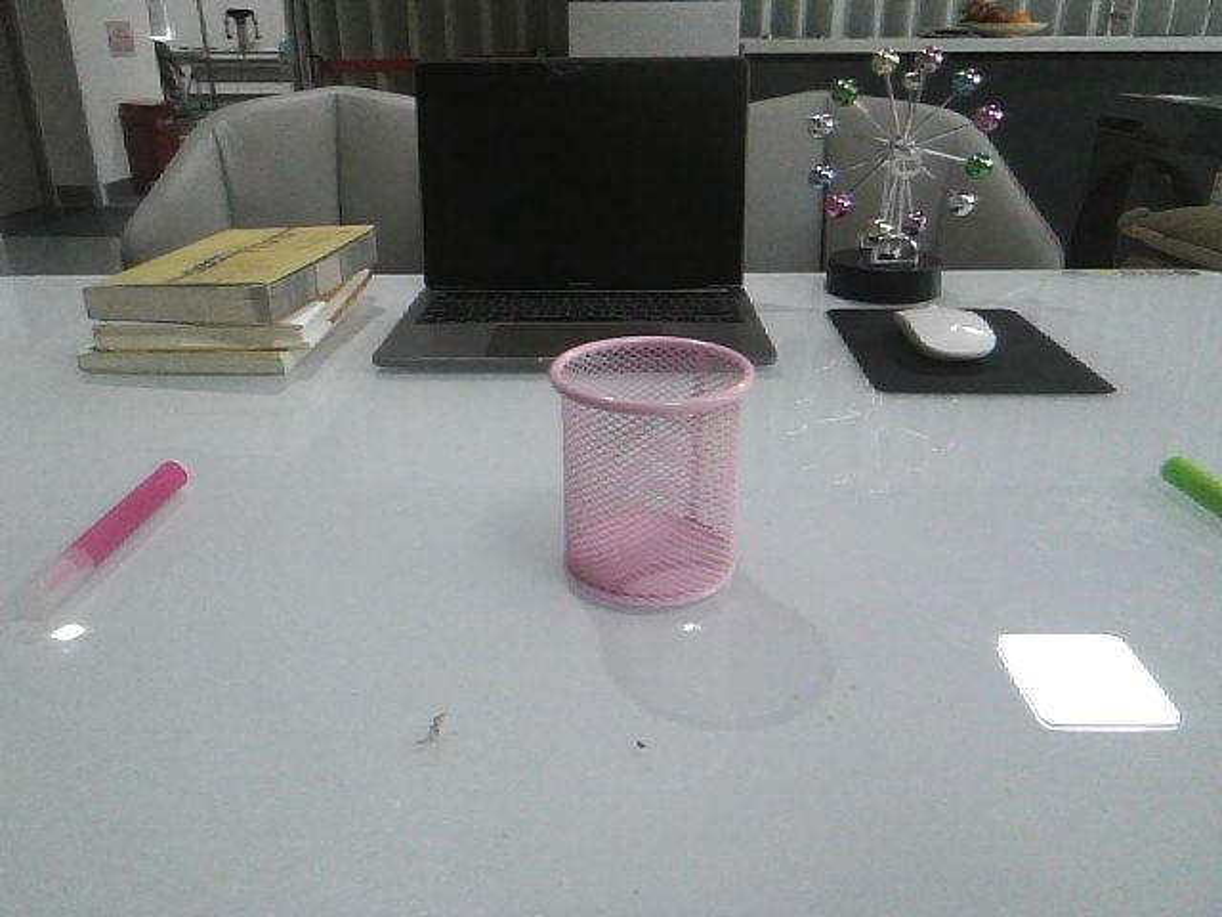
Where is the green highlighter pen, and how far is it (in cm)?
(1171, 469), 51.1 cm
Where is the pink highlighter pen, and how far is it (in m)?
(168, 480), 0.504 m
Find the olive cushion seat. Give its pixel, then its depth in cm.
(1200, 226), 154.8 cm
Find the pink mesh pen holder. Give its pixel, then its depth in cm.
(652, 425), 38.1 cm
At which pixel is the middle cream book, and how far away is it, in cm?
(304, 325), 70.4 cm
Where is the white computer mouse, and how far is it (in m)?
(948, 333), 0.691 m
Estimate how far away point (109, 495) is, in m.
0.520
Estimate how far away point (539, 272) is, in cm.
88.4
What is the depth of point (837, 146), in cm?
114.2
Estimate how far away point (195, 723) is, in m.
0.347
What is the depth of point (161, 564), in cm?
44.9
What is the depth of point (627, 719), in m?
0.349
